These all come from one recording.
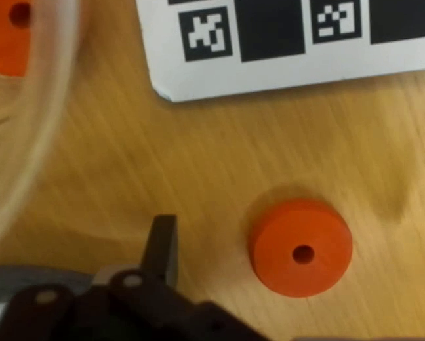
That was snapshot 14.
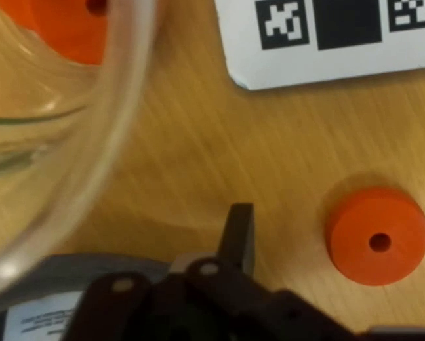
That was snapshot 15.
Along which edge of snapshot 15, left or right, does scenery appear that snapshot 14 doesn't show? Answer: Left
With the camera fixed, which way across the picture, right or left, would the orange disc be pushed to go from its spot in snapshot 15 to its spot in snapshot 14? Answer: Left
